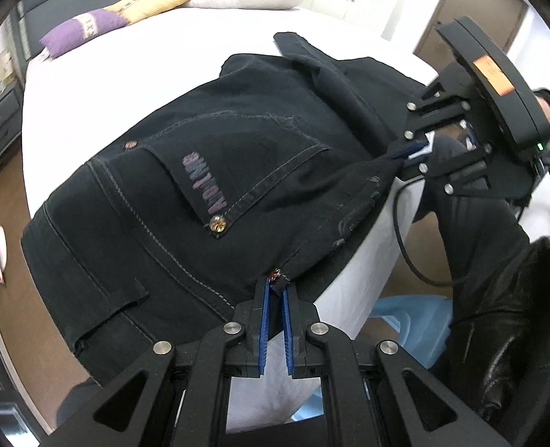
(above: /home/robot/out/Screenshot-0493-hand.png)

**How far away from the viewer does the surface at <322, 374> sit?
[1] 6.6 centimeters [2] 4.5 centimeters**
[1]

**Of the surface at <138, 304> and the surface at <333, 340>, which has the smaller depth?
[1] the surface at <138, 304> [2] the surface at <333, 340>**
[2]

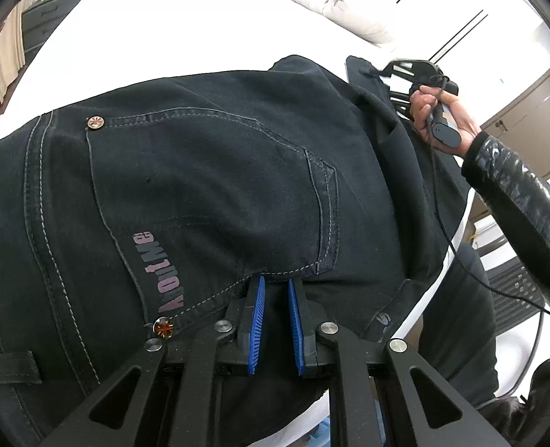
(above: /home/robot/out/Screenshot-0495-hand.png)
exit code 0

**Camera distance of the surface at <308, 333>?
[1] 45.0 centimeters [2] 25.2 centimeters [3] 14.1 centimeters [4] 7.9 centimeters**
[4]

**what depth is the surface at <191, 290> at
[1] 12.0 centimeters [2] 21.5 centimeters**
[1]

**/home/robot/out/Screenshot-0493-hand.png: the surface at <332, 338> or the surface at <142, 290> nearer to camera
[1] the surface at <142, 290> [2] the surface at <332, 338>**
[2]

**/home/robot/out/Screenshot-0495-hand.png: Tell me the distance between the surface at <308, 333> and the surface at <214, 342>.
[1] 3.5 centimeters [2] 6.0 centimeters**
[1]

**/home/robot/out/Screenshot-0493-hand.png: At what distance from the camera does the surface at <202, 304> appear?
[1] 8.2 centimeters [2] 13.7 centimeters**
[2]

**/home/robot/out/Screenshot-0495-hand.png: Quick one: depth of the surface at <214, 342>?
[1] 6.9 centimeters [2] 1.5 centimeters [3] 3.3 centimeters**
[1]

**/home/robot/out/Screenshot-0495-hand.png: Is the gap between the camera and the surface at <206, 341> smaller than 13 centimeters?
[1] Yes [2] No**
[1]

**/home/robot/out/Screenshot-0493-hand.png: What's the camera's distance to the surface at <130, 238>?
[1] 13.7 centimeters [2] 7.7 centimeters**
[1]

